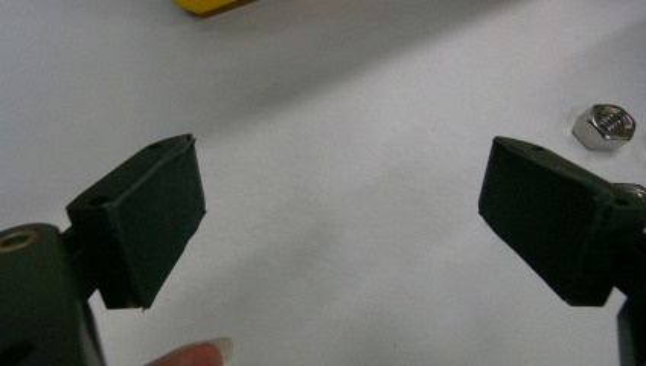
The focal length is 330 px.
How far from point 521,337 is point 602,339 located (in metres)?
0.033

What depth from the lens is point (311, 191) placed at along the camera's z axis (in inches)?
6.20

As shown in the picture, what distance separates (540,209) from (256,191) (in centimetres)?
11.5

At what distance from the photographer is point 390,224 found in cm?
15.1

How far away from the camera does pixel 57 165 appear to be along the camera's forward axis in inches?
6.31

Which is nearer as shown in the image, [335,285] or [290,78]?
[335,285]

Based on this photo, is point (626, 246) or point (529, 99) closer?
point (626, 246)

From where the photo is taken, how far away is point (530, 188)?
7.8cm

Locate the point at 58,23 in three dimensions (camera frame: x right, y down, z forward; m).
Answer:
(-0.162, -0.098, 0.201)

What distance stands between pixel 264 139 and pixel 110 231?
110mm

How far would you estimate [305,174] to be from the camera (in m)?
0.161

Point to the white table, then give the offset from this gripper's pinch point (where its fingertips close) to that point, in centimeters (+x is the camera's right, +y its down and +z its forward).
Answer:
(343,115), offset (0.6, -3.2, 6.8)

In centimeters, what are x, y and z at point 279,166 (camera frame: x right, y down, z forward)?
(-2.1, -0.8, 16.3)

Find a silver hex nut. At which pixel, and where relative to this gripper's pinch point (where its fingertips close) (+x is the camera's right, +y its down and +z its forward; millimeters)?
(605, 125), offset (135, -24, 54)

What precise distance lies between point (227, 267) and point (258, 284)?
15mm

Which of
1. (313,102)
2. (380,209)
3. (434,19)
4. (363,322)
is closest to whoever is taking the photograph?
(363,322)

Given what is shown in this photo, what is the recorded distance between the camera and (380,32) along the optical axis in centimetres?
20.3

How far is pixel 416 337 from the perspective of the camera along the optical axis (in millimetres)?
132

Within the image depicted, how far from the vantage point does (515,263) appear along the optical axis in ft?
0.475
